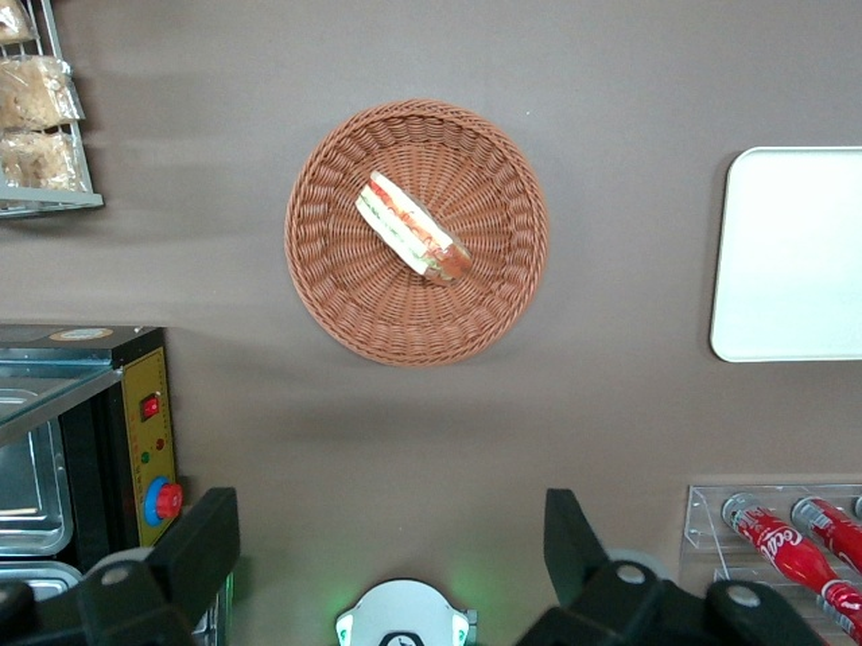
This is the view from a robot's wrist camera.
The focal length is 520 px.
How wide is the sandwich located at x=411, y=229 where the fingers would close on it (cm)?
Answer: approx. 5.2 centimeters
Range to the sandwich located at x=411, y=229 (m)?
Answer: approx. 0.530 meters
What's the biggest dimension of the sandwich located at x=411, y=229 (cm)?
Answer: approx. 14.7 centimeters
